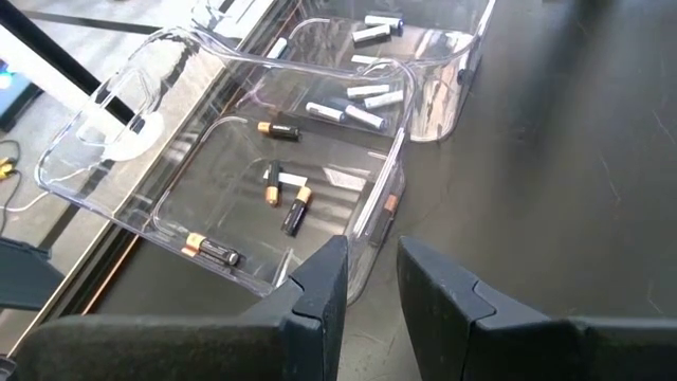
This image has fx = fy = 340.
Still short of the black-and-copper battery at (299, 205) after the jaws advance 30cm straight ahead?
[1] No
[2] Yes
1
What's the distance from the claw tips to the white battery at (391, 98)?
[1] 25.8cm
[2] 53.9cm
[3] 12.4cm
1
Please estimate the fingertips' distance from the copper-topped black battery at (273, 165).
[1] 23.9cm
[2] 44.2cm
1
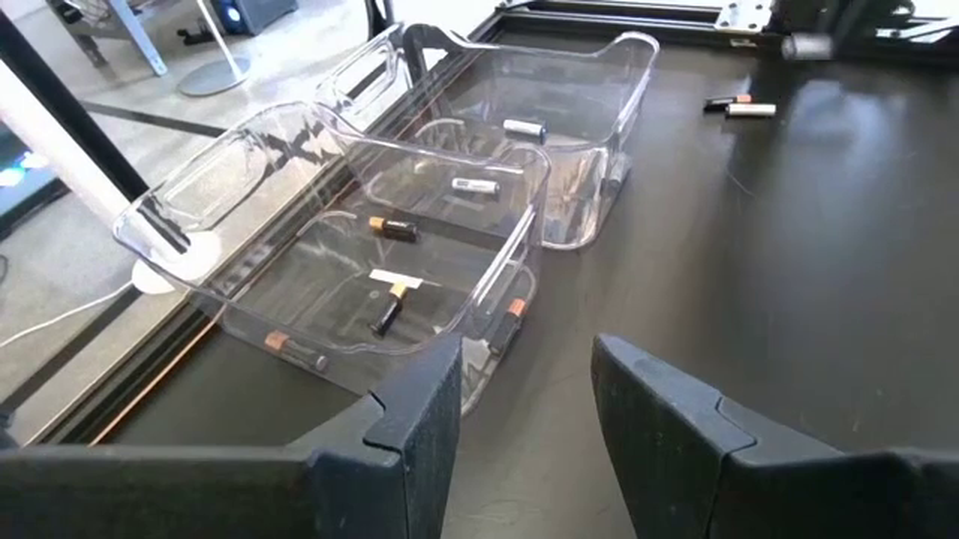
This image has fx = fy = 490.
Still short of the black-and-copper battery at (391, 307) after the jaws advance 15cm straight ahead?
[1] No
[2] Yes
2
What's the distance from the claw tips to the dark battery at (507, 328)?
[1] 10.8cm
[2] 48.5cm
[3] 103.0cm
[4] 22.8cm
4
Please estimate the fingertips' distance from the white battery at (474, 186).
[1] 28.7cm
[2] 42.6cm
1
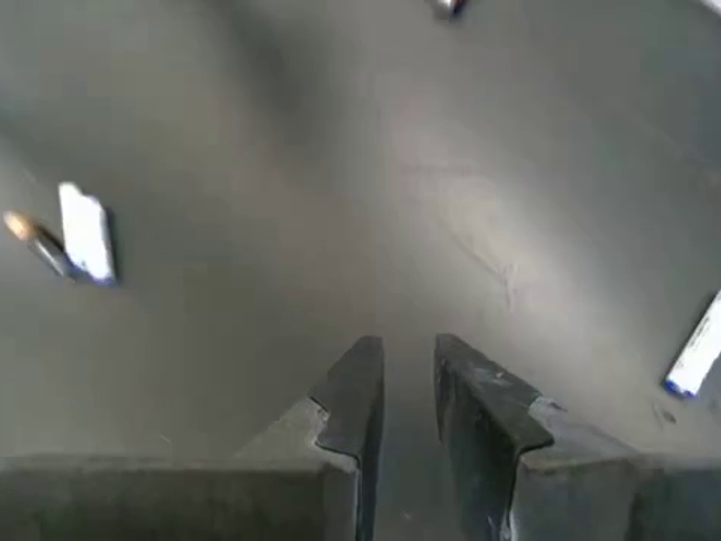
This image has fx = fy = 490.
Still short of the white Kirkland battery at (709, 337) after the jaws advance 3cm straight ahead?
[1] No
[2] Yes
2
